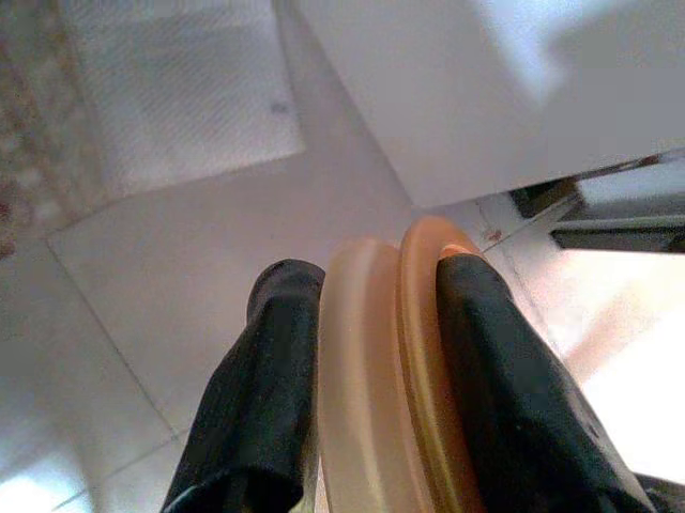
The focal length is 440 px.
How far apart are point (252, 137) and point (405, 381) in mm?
602

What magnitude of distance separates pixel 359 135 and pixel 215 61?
0.750 feet

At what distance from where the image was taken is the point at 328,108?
634 millimetres

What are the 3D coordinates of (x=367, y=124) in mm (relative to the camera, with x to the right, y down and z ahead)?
(32, -197, 643)

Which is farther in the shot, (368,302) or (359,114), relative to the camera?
(359,114)

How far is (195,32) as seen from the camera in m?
0.604

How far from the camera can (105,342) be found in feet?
2.071

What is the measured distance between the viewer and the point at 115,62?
59.9 centimetres

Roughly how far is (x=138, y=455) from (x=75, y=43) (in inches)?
23.81

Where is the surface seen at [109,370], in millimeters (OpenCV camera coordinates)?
(-350, 169, 634)

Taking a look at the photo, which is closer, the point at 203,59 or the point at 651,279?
the point at 203,59

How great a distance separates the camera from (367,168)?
64.7 centimetres

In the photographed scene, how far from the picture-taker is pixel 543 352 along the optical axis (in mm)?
65

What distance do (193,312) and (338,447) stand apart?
618 mm

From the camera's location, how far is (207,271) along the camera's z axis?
24.98 inches

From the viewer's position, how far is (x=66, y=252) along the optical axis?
619mm

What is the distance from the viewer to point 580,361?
0.738 m

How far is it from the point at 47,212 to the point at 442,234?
0.680 meters

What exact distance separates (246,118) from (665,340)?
80.3cm

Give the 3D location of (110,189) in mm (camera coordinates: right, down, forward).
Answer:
(-337, -96, 614)

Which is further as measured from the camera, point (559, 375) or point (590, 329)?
point (590, 329)

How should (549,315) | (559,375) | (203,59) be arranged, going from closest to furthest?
(559,375), (203,59), (549,315)

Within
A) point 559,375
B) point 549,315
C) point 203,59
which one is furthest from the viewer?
point 549,315
